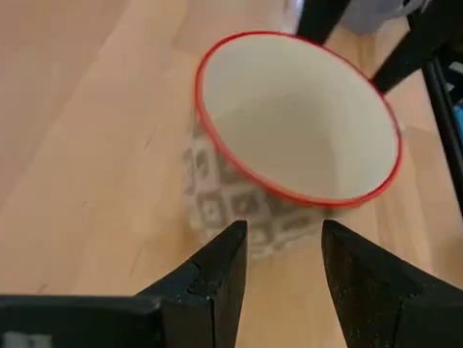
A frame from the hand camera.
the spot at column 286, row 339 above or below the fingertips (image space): below
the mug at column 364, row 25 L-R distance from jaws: right by 0.120 metres
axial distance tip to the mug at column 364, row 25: 0.317 metres
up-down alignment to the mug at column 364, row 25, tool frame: up by 0.099 metres
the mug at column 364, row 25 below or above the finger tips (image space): above
